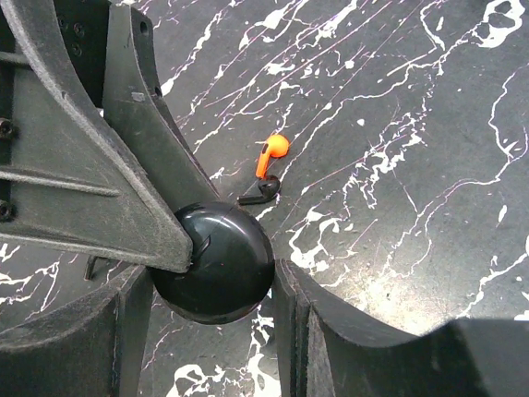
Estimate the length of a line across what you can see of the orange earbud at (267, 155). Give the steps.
Physical size ~ 2.8 cm
Endpoints: (256, 167), (284, 138)
Size in the image = sqrt((284 - 256)**2 + (167 - 138)**2) = 40 px
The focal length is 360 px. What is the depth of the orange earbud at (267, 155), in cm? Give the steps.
Depth = focal length * physical size / size in the image = 360 * 2.8 / 40 = 25.2 cm
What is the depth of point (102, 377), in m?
0.087
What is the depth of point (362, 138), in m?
0.247
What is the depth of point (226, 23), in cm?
31.1
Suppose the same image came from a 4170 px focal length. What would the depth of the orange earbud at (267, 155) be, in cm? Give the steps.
Depth = focal length * physical size / size in the image = 4170 * 2.8 / 40 = 291.9 cm
